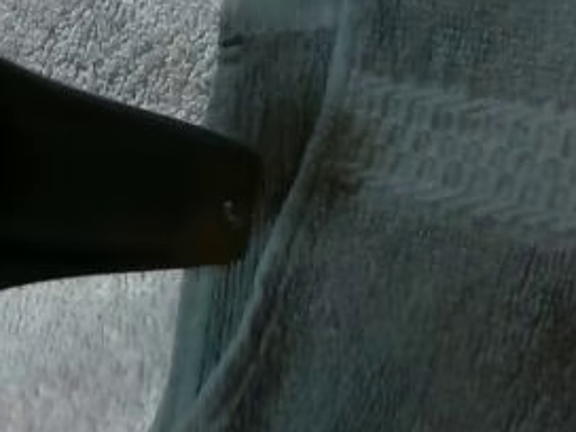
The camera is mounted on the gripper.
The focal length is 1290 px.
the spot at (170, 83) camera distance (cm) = 33.7
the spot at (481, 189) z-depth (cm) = 30.5
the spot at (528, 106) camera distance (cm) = 30.5
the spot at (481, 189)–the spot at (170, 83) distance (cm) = 8.6
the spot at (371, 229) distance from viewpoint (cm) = 31.1
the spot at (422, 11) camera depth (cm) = 31.2
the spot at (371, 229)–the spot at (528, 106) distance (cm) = 4.5
